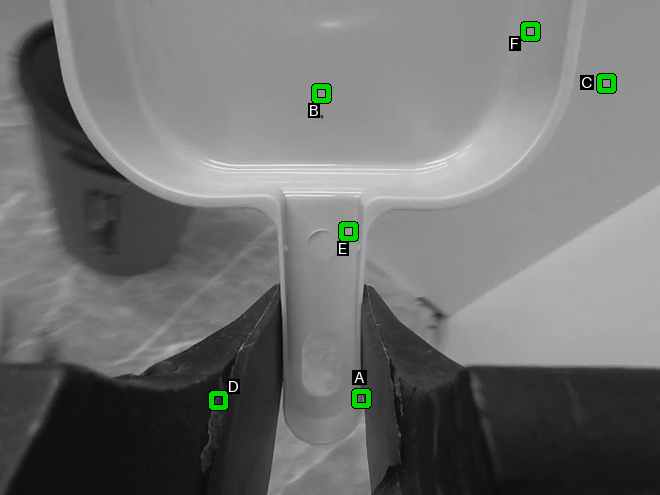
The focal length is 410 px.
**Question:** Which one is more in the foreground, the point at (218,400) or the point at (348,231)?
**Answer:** the point at (218,400)

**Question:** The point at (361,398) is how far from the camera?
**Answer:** about 13.5 centimetres

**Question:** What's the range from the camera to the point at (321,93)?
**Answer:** about 13.6 centimetres

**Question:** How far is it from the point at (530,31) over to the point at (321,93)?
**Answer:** about 6.8 centimetres

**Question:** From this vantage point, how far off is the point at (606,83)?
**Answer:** about 43.2 centimetres

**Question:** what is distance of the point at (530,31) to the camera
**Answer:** about 12.4 centimetres

